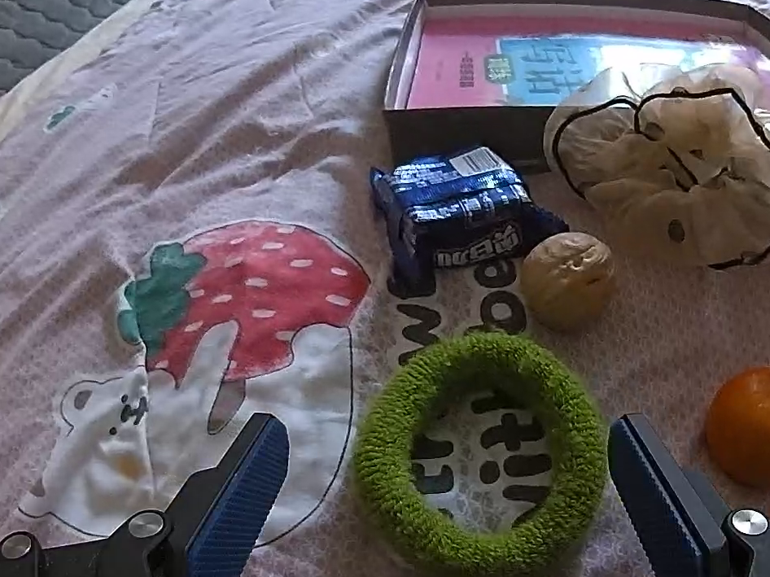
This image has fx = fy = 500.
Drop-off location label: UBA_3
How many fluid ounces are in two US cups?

16 fluid ounces

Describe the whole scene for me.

A gripper is over a pale pink printed cloth with a cartoon bear and strawberry on it. A fuzzy green ring lies between its jaws, with a walnut, a blue packet, an orange round object and a sheer cream scrunchie with black trim nearby. An open box with something pink and blue inside is at the back.

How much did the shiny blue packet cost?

I can't tell the packet's price from this photo.

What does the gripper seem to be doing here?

Reaching for the fuzzy green ring

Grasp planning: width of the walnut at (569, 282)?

0.033 m.

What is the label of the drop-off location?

The drop-off location is labelled UBA_3.

